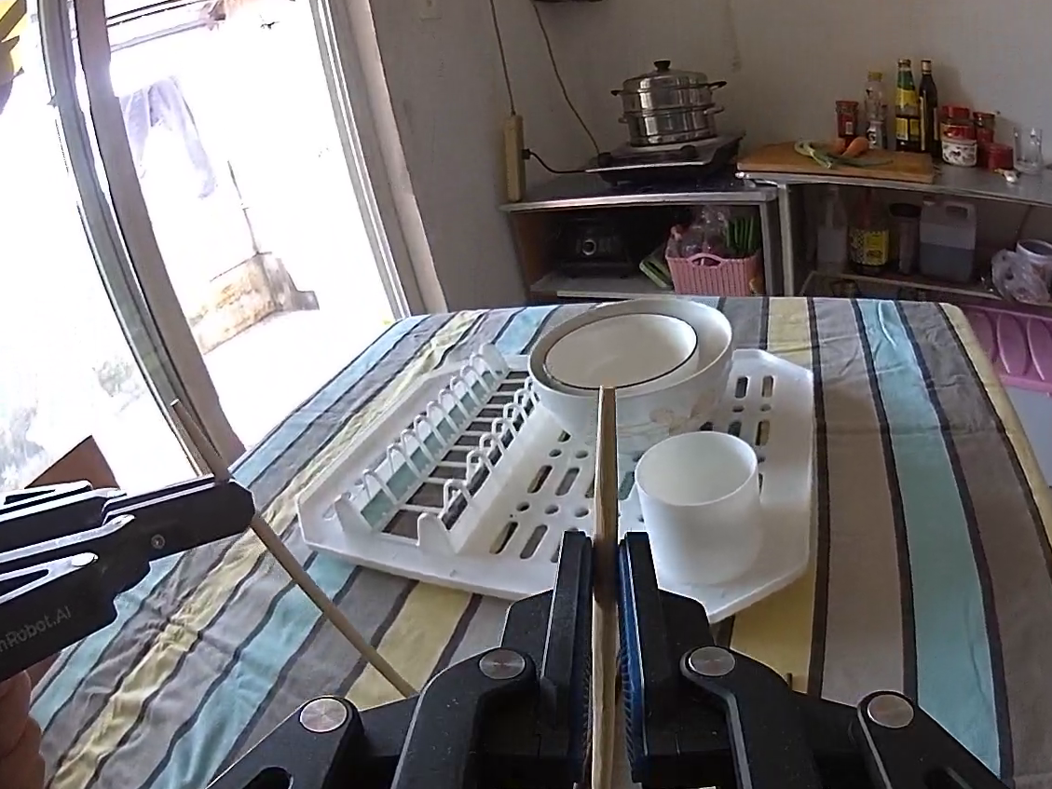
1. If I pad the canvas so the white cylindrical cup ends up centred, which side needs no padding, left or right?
Left
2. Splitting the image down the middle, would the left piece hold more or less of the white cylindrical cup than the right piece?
Less
